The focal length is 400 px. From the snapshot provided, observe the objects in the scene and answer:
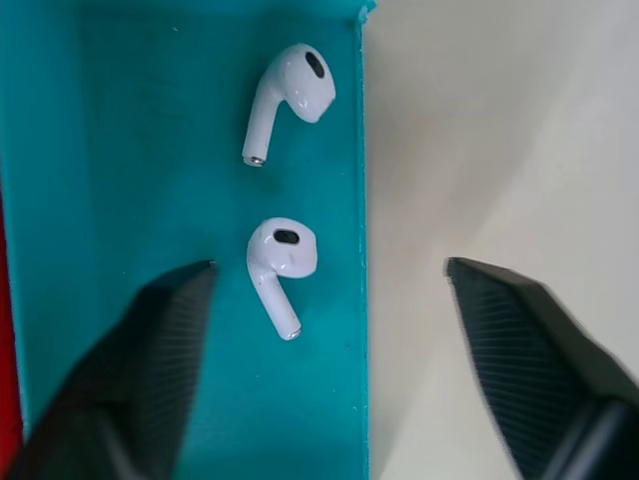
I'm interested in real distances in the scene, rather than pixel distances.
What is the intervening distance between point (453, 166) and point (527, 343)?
0.259 ft

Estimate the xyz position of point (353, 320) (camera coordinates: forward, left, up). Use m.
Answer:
(0.128, -0.013, -0.027)

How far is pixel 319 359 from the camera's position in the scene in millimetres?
126

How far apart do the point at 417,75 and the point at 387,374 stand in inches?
3.99

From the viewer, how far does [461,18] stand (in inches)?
5.10

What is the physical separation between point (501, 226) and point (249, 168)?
90mm

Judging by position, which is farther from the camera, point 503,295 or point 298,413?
point 298,413

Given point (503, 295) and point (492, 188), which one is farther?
point (492, 188)

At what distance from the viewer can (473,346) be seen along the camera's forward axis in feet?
0.295

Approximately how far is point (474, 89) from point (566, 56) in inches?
1.46

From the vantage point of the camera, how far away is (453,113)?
133mm

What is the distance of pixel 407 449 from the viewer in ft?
0.454

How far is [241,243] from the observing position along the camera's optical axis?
11.8cm

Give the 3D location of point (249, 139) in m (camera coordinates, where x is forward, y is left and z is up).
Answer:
(0.112, 0.019, 0.028)

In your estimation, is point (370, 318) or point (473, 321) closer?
point (473, 321)

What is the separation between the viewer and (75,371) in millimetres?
61

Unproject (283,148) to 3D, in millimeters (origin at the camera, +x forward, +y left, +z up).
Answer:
(120, 9, 28)

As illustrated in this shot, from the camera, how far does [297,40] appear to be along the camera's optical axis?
0.386ft

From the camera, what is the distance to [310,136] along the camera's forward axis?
12.1cm

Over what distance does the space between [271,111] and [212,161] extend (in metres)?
0.023
